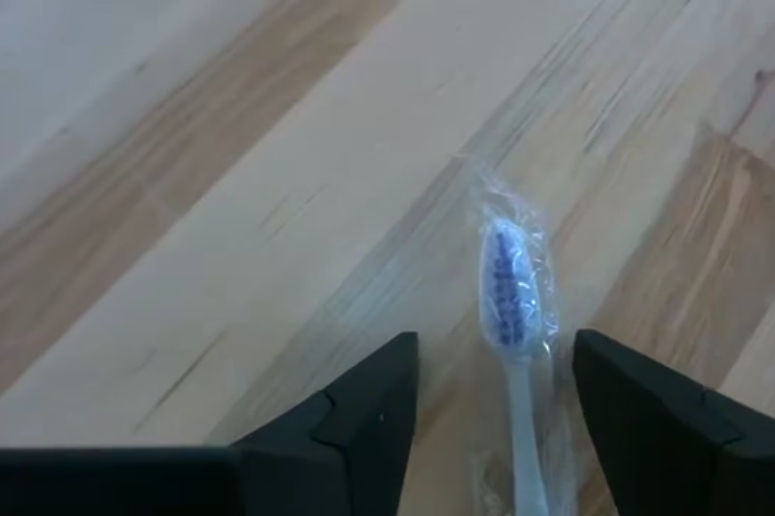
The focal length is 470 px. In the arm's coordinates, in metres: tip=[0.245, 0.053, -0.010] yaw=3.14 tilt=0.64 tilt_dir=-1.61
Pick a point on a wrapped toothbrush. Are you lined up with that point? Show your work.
Wrapped toothbrush: pixel (510, 307)
Going straight down, the gripper lands at: (502, 343)
Gap right in the picture ≈ 0.000 m
Gap up in the picture ≈ 0.006 m
Picture right, in the arm's axes = (cos(yaw), sin(yaw)) = (cos(3.14), sin(3.14)) = (-1.000, 0.002)
Picture up, in the arm's axes = (-sin(yaw), cos(yaw)) = (-0.002, -1.000)
Move = gap right · picture right + gap up · picture up = 0.000 · (-1.000, 0.002) + 0.006 · (-0.002, -1.000) = (0.000, -0.006) m
Goal = tip + move = (0.245, 0.053) + (0.000, -0.006) = (0.245, 0.047) m
Distance to move = √(0.000² + (-0.006)²) = 0.006 m
Lined up (within 0.02 m)? 0.006 < 0.02, so yes
